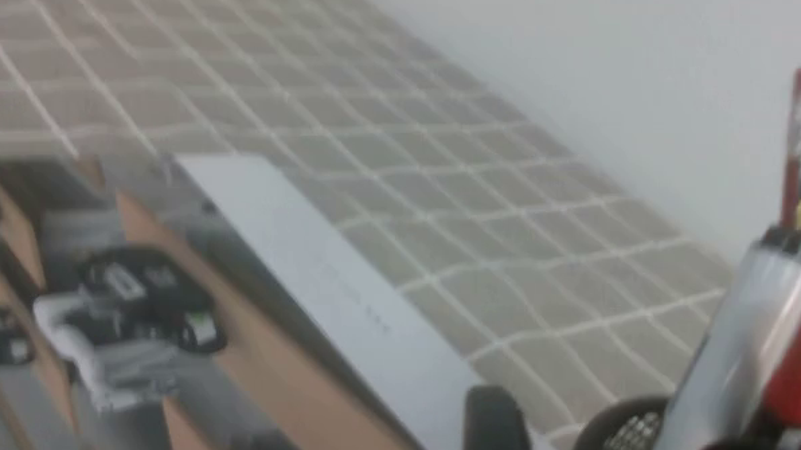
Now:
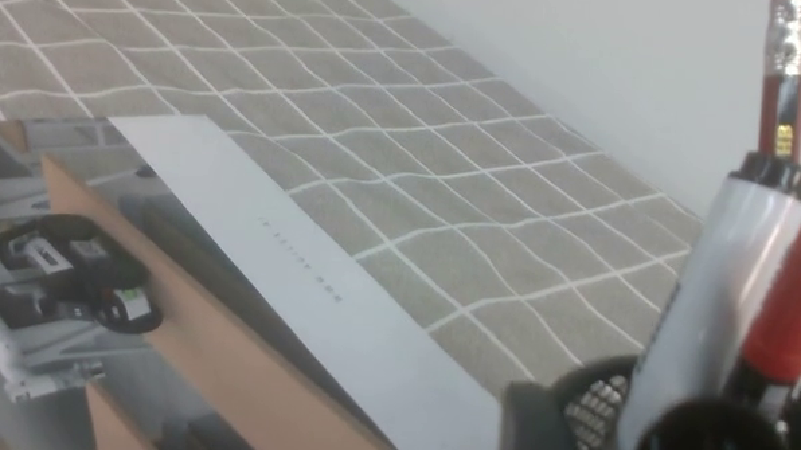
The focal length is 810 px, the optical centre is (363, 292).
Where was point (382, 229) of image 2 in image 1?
[423, 264]
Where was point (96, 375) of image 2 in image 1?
[171, 391]
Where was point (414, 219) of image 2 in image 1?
[452, 256]
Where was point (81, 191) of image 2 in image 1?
[152, 224]
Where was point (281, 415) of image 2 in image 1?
[336, 434]
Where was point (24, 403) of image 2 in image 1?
[109, 414]
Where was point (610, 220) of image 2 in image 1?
[638, 262]
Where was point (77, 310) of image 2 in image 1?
[152, 330]
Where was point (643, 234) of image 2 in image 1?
[670, 275]
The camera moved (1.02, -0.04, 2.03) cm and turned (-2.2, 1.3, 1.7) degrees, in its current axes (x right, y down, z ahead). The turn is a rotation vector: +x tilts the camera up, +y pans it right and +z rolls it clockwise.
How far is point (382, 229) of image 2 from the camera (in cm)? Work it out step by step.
Same point in image 1: (423, 264)
Lens distortion: small
With the camera's turn undone = (423, 264) rotated by (2.2, -1.3, -1.7) degrees = (403, 231)
Disparity in x = 403 − 382 = 21 px
Pixels from centre = 403 − 363 = 40 px
Depth = (focal length × move right − pixels from centre × move ahead) / disparity = (810 × 1.02 − 40 × 2.03) / 21 = (826.2 − 81.2) / 21 = 745 / 21 = 35.5 cm
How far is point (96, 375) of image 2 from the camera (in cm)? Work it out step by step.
Same point in image 1: (171, 391)
Lens distortion: small
With the camera's turn undone = (171, 391) rotated by (2.2, -1.3, -1.7) degrees = (155, 366)
Disparity in x = 155 − 96 = 59 px
Pixels from centre = 155 − 363 = -208 px
Depth = (focal length × move right − pixels from centre × move ahead) / disparity = (810 × 1.02 − (-208) × 2.03) / 59 = (826.2 − (-422.24)) / 59 = 1248.44 / 59 = 21.2 cm
